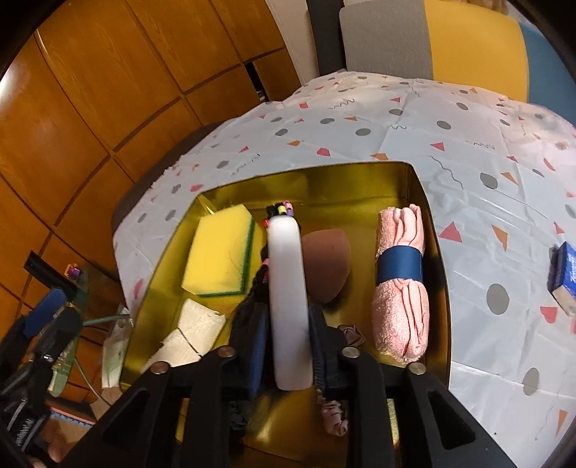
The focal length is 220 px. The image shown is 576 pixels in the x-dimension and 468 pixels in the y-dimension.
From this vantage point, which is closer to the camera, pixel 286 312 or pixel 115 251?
pixel 286 312

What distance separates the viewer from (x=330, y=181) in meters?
0.24

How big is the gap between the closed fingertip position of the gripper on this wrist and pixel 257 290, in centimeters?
6.3

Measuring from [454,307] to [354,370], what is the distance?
14.8 cm

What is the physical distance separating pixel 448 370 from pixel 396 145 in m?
0.31

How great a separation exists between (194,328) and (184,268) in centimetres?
10.0

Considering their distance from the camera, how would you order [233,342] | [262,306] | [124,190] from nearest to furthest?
[233,342] → [262,306] → [124,190]

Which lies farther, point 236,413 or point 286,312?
point 236,413

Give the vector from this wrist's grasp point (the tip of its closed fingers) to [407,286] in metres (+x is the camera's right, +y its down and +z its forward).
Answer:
(0.080, -0.013, 0.003)

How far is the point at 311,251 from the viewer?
0.590 feet

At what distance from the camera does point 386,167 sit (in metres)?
0.20

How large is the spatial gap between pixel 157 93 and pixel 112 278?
2.720 feet

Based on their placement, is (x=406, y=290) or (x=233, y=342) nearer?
(x=233, y=342)

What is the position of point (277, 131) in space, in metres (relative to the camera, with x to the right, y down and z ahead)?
(-0.019, -0.263, 0.438)

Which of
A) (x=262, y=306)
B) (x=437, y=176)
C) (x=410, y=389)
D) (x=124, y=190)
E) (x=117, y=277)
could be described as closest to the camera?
(x=410, y=389)

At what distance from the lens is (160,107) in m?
0.67

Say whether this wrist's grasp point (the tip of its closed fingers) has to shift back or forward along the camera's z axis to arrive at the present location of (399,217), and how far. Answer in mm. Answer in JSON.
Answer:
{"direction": "forward", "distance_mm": 32}

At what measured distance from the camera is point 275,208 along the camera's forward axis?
20.0cm

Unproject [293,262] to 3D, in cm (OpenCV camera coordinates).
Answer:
(0.4, 0.6, 11.9)

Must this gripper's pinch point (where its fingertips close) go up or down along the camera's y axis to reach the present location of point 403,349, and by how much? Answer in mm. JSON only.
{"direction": "down", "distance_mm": 26}

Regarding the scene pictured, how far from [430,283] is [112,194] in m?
0.99

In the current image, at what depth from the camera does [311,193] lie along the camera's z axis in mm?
258

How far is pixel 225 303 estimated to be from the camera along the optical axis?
23.4 cm

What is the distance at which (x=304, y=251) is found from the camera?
0.18m

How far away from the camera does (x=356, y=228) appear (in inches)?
8.99

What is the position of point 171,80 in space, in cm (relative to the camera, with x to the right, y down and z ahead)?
(-49.0, -72.7, 63.5)
